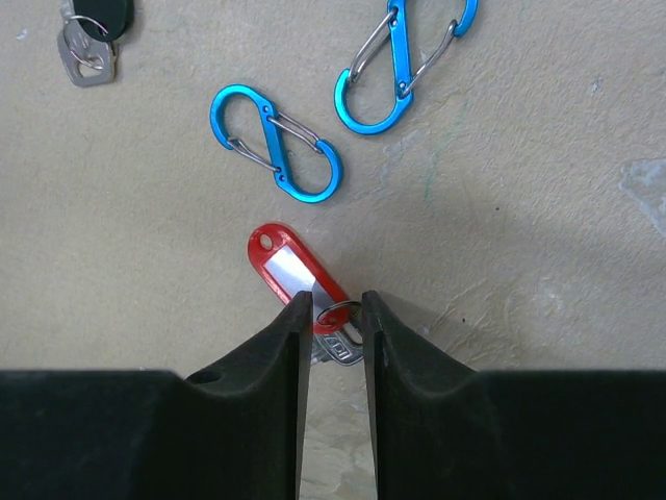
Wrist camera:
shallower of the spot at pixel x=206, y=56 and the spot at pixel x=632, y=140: The spot at pixel x=632, y=140.
